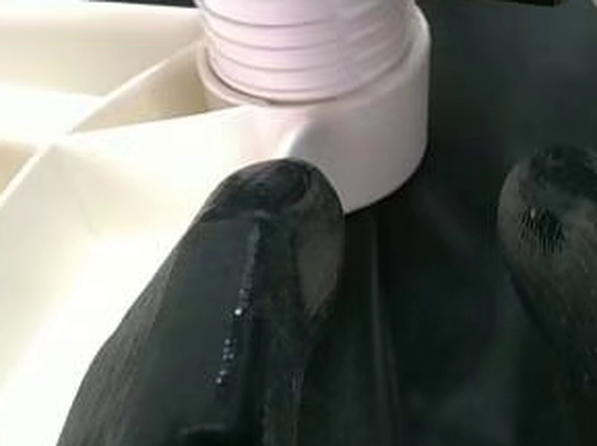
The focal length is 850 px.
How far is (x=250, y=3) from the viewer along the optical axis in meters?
0.158

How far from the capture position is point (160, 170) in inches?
6.86

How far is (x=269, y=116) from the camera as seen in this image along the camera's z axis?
0.168m

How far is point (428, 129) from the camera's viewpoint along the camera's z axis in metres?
0.209

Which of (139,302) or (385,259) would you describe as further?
(385,259)

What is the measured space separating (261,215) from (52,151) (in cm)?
10.3

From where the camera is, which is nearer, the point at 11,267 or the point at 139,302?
the point at 139,302

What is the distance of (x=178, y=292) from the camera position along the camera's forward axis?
7.1cm

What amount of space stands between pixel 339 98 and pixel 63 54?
7.1 cm

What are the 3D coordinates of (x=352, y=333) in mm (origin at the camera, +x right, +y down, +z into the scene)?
(11, 22, 170)

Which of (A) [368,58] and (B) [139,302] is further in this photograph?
(A) [368,58]

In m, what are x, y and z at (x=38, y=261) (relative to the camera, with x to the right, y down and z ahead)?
(-0.051, 0.007, 0.169)

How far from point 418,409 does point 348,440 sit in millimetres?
14

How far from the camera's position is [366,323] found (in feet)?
0.564

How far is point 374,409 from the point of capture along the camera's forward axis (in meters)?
0.158

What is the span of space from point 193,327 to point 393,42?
4.56 inches

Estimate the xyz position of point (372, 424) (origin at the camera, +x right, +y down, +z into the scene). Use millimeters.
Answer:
(14, 36, 156)

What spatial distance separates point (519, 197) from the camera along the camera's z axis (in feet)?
0.307

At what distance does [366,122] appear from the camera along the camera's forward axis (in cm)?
17.4

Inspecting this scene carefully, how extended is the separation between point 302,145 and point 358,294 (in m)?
0.033
